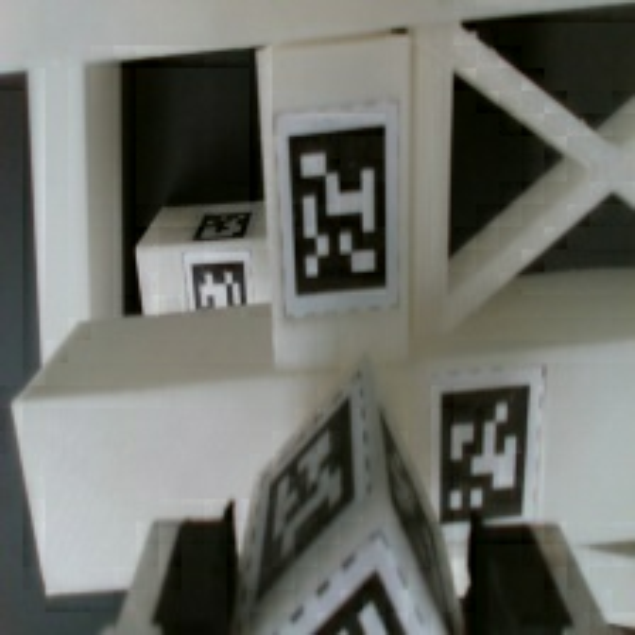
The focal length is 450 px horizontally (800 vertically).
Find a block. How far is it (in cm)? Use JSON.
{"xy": [199, 256], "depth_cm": 16.0}
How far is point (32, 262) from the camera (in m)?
0.194
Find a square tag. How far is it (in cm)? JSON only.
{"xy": [338, 182], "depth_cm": 9.2}
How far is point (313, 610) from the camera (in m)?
0.064
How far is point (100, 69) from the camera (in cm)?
16.1
